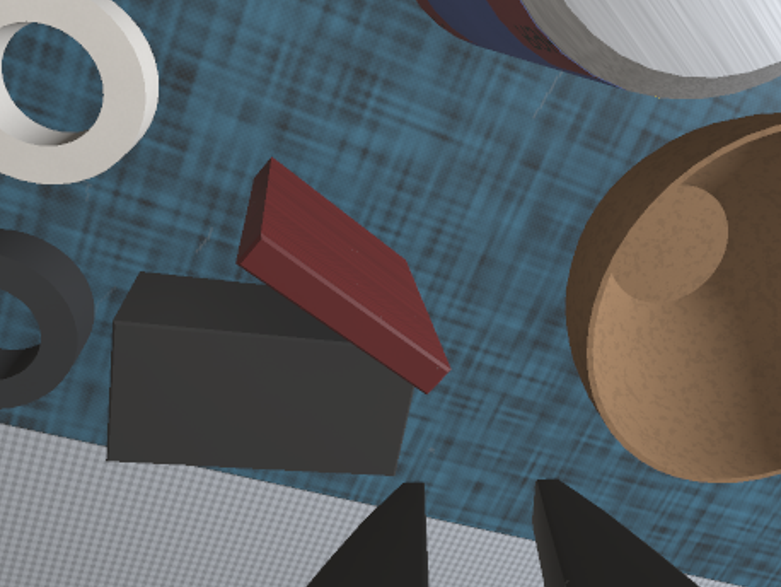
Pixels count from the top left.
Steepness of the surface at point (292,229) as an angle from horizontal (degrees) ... 90 degrees
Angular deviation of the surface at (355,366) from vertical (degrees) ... 90 degrees
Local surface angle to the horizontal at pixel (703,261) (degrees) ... 0 degrees
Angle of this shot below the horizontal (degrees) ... 64 degrees
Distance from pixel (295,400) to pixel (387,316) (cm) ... 6 cm
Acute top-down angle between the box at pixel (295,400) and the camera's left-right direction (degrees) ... 10 degrees
